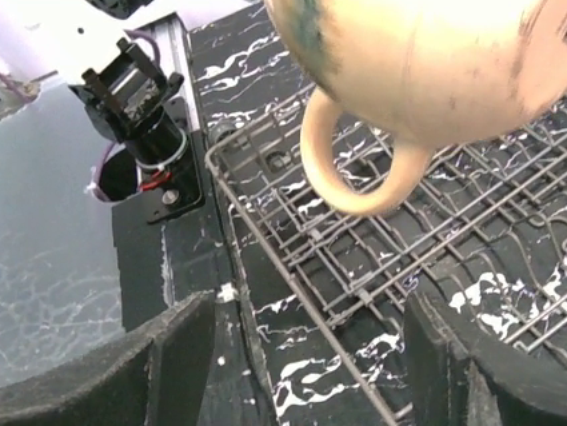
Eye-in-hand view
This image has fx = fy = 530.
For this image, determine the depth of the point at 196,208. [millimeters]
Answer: 591 mm.
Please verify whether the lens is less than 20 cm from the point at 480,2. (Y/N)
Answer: Y.
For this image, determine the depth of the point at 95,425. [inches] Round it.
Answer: 3 in.
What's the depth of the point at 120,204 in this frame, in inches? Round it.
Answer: 25 in.
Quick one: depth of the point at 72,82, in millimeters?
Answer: 524 mm.
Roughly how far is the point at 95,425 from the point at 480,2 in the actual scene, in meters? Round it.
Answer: 0.11 m.
